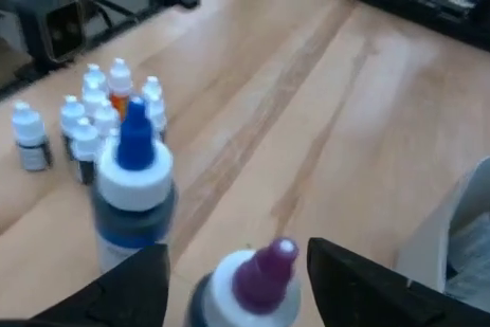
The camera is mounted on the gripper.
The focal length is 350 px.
- What translation of the gripper, in its own frame, lands the fingertips on the purple-tipped bottle at pixel (239, 303) (mm)?
- left 1 millimetre, down 7 millimetres and back 16 millimetres
